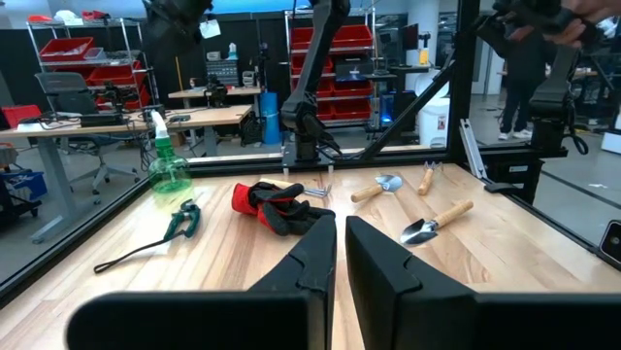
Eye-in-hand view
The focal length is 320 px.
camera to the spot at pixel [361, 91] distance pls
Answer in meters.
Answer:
4.555 m
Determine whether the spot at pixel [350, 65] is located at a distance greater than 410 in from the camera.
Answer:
no
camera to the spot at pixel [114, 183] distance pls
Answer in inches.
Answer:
127.6 in
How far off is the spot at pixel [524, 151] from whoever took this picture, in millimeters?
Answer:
772 mm
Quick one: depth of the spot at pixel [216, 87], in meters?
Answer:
2.488 m
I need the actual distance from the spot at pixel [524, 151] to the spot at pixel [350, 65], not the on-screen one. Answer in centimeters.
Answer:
395.4 cm
